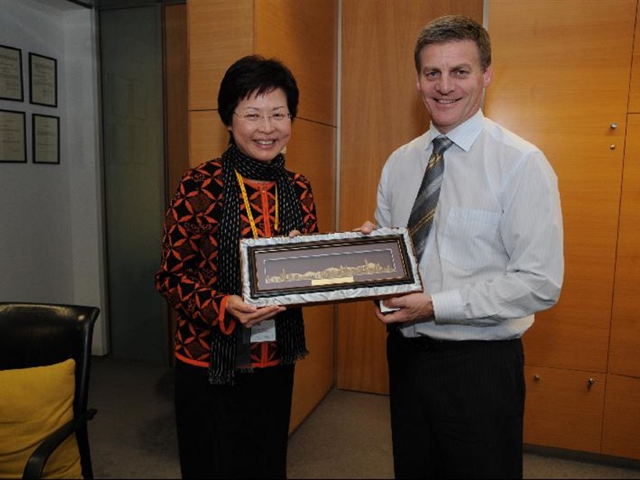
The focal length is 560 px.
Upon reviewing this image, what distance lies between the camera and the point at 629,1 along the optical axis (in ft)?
8.62

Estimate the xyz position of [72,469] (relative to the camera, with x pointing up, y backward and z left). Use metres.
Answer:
(-0.76, -1.83, 0.82)

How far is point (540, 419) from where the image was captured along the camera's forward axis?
2979 mm

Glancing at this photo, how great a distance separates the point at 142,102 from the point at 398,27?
1599 millimetres

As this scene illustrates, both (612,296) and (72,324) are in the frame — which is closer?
(72,324)

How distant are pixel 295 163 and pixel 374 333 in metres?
1.36

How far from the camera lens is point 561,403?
2941 millimetres

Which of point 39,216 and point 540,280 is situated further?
point 39,216

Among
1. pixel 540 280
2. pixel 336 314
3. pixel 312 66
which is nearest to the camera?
pixel 540 280

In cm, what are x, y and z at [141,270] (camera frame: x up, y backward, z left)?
(-19, -344, 111)

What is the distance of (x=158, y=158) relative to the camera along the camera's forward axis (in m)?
3.38

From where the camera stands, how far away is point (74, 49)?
279 centimetres

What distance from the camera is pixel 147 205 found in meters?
3.39

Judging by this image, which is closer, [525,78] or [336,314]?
[525,78]

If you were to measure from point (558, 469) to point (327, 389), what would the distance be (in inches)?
57.0

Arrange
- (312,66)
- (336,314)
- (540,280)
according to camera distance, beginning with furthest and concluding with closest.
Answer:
(336,314), (312,66), (540,280)

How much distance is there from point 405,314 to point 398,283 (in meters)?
0.09

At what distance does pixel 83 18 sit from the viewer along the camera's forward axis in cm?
285

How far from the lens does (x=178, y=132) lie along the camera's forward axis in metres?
3.35

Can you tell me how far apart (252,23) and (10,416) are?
1732 mm

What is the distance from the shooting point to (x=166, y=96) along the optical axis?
10.9 feet

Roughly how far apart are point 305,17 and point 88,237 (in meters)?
1.68

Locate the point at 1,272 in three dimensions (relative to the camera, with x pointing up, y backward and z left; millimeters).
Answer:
(-141, -2380, 1377)
